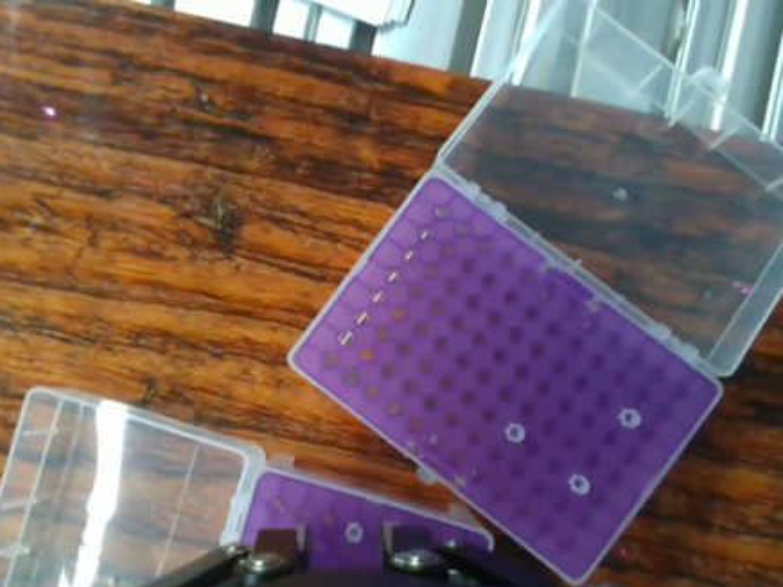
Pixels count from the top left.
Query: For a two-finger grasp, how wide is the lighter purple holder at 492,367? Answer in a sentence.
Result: The width across the lighter purple holder at 492,367 works out to 7.9 cm.
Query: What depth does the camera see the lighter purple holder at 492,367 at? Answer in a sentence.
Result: The estimated depth of the lighter purple holder at 492,367 from the camera is 26.9 cm.
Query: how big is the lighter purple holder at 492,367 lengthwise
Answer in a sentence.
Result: Lengthwise, the lighter purple holder at 492,367 comes in at around 12.2 cm.
